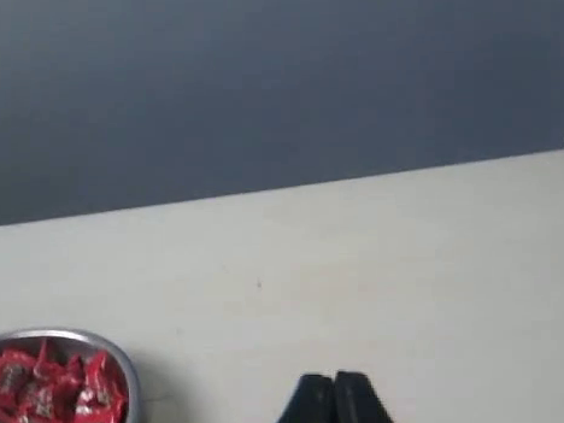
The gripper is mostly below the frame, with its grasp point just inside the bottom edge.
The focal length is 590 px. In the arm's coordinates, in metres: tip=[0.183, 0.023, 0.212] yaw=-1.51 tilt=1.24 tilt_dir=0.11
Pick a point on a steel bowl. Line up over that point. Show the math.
Steel bowl: pixel (69, 342)
Going straight down, the gripper lands: below the image
Error right in the image ≈ -0.237 m
Error up in the image ≈ 0.247 m
Image right, in the arm's axes = (cos(yaw), sin(yaw)) = (cos(-1.51), sin(-1.51)) = (0.061, -0.998)
Image up, in the arm's axes = (-sin(yaw), cos(yaw)) = (0.998, 0.061)
Move = error right × image right + error up × image up = -0.237 × (0.061, -0.998) + 0.247 × (0.998, 0.061) = (0.232, 0.252) m
Goal = tip + move = (0.183, 0.023) + (0.232, 0.252) = (0.415, 0.275) m
Distance to move = √(0.232² + 0.252²) = 0.343 m
Lined up to begin with (within 0.02 m)? 0.343 ≥ 0.02, so no
